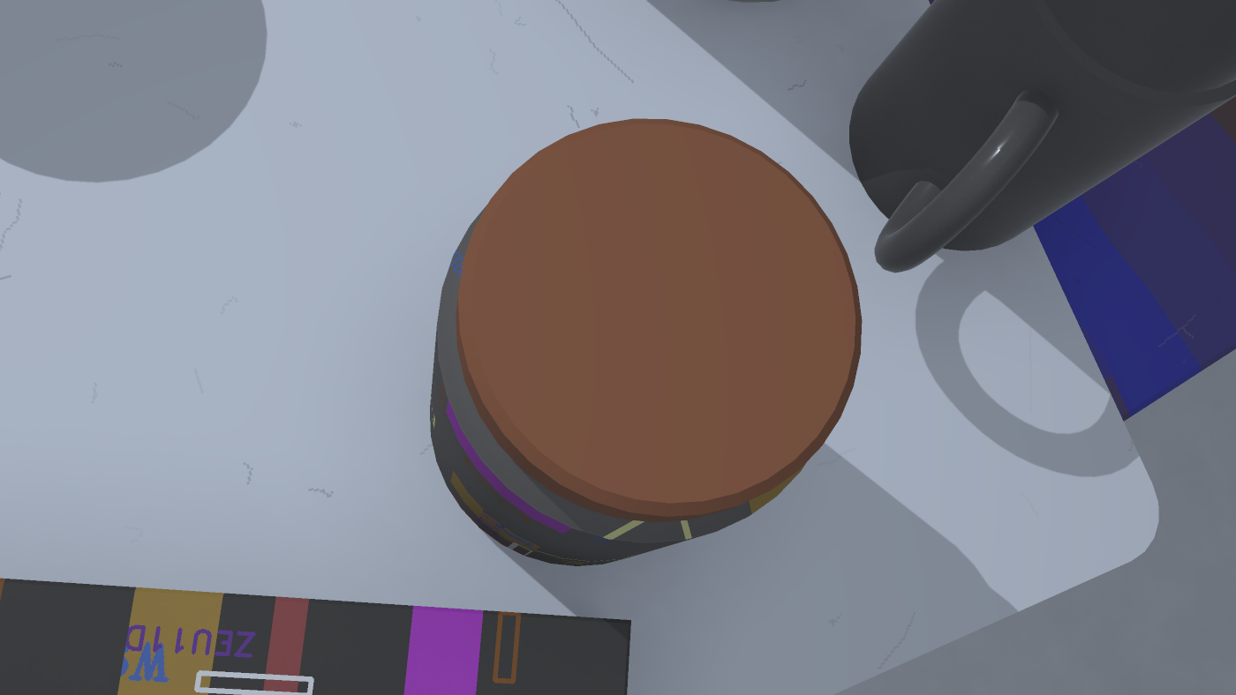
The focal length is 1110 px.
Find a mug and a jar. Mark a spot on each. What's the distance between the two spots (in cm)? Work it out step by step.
Mug: pixel (1042, 94), depth ~ 24.8 cm
Jar: pixel (638, 343), depth ~ 18.7 cm
Offset across the image ~ 10.7 cm
Depth offset = 24.8 - 18.7 = 6.1 cm
Straight-line distance = sqrt(offset across the image**2 + depth offset**2) = sqrt(10.7**2 + 6.1**2) = 12.3 cm
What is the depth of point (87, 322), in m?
0.281
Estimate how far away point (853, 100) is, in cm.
33.6
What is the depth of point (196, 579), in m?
0.271
